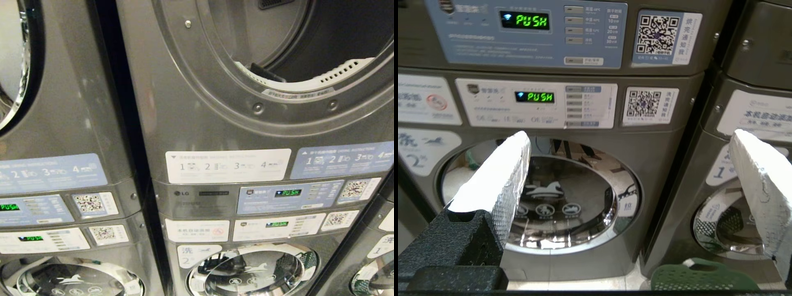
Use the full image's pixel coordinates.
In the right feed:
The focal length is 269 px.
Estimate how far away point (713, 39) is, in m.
0.460
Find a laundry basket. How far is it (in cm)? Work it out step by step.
Pixel: (702, 277)
Endpoints: (652, 274), (745, 274)
Size in pixels = 745 - 652 = 93 px
Actual size ≈ 33.4 cm
Depth = focal length * actual size / size in pixels = 269 * 33.4 / 93 = 96.6 cm
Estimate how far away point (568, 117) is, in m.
0.535
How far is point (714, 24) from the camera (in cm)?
43.8
